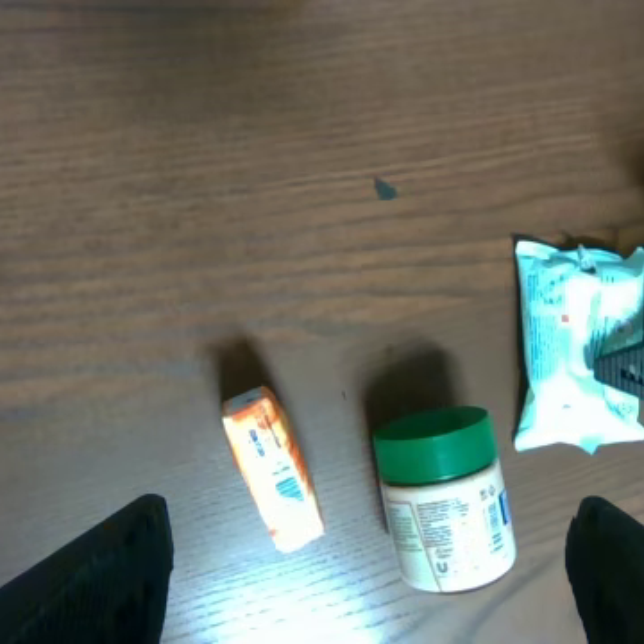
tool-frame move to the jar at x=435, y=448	Right by 3.5 centimeters, down by 11.3 centimeters and forward by 16.4 centimeters
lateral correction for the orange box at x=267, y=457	Left
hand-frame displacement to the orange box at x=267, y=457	Left by 4.7 centimeters, down by 10.8 centimeters and forward by 15.1 centimeters
